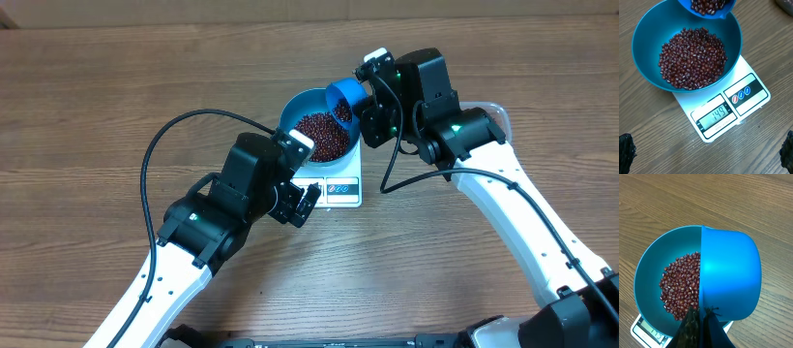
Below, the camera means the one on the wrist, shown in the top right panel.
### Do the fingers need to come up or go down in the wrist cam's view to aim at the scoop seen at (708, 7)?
For pointing at the scoop seen at (708, 7), the required shift in the wrist image is up.

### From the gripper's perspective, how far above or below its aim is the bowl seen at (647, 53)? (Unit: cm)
Viewed through the wrist-mounted camera, the bowl seen at (647, 53) is displaced vertically from the gripper's boresight by 0.6 centimetres up.

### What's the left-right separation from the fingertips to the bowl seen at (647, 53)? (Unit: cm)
The arm's lateral step to align the jaws with the bowl seen at (647, 53) is 11.0 centimetres to the left.

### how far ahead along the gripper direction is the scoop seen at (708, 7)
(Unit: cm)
The approach depth from the fingertips to the scoop seen at (708, 7) is about 21.1 centimetres.

